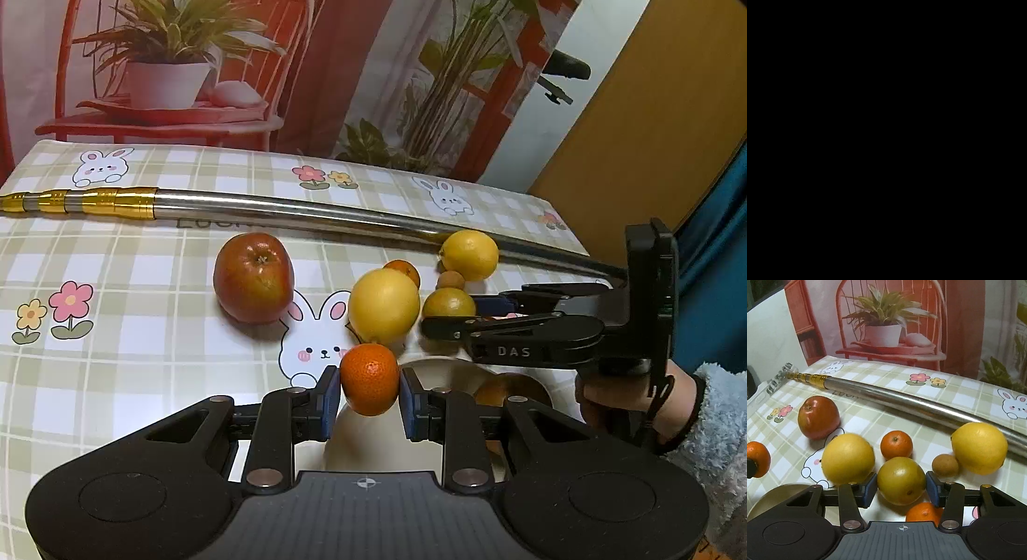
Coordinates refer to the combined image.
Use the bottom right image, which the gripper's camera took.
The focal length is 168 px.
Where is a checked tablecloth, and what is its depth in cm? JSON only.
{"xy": [976, 396], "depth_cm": 26.8}
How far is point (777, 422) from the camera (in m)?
0.281
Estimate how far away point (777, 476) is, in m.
0.195
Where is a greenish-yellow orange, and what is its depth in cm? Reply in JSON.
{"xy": [901, 480], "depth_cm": 12.4}
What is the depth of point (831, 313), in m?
0.480
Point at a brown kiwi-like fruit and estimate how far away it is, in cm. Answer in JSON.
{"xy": [945, 465], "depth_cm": 16.5}
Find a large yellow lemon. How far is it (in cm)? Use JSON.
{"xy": [979, 447], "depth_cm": 14.5}
